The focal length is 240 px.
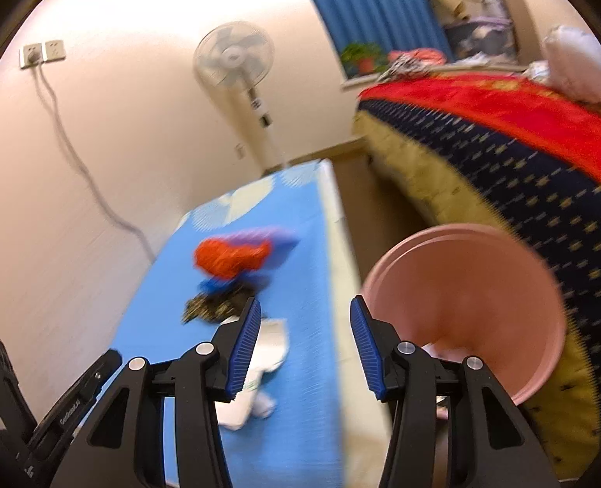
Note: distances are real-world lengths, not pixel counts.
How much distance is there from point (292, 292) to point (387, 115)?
627 mm

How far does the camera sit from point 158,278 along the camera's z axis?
46.5 cm

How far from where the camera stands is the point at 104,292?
369 mm

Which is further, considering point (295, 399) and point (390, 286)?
point (390, 286)

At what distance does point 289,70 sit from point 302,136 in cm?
49.1

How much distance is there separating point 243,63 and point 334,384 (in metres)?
1.417

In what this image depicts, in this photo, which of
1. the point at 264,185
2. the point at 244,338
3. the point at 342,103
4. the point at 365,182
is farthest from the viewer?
the point at 342,103

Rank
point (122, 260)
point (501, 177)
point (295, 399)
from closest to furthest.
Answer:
1. point (295, 399)
2. point (501, 177)
3. point (122, 260)

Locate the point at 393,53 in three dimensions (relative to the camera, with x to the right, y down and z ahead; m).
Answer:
(0.796, -1.646, 1.462)

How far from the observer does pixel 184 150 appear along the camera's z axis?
80.1 cm

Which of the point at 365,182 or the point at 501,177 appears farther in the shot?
the point at 365,182

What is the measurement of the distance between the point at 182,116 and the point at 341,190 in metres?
0.871

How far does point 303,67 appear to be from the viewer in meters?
1.253

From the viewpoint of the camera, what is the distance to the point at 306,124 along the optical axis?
4.901ft

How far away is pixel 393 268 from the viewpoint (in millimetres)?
291

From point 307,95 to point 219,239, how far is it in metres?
1.439

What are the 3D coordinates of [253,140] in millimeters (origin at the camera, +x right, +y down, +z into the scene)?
(-332, -728, 1545)

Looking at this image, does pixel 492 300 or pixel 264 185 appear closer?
pixel 492 300

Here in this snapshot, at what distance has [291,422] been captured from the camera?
166 millimetres

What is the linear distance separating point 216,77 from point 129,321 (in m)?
1.261

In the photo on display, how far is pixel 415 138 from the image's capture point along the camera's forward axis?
480 millimetres

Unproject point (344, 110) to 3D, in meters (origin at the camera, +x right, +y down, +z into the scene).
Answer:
(0.301, -0.918, 1.443)

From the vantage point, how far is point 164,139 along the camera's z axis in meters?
0.680
